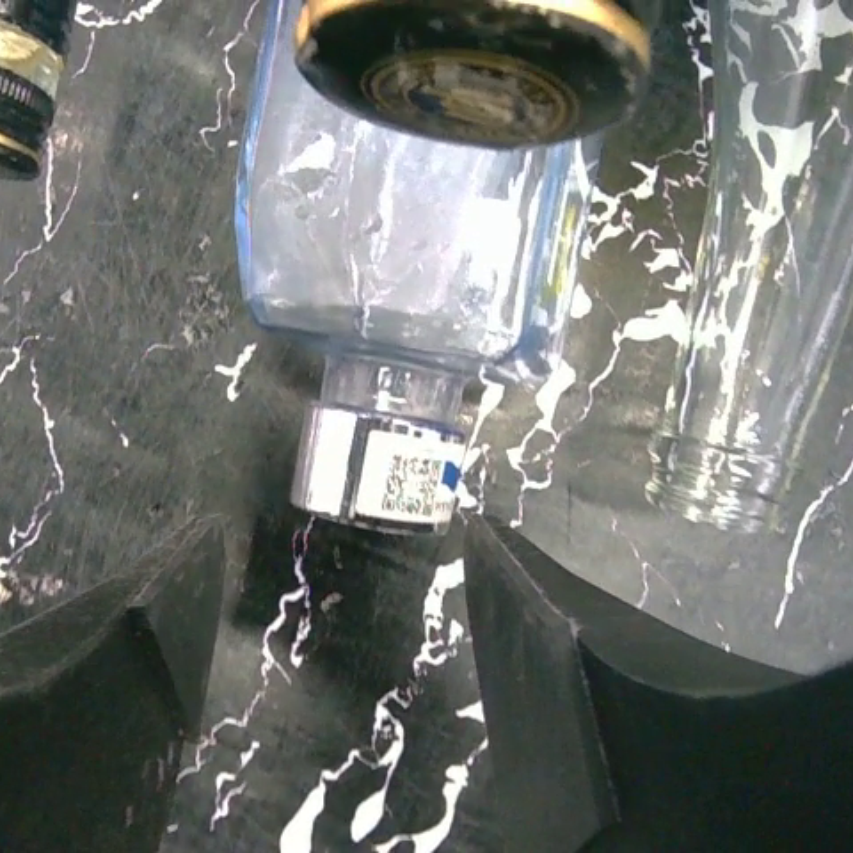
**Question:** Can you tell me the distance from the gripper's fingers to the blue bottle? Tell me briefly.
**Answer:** 57 millimeters, roughly.

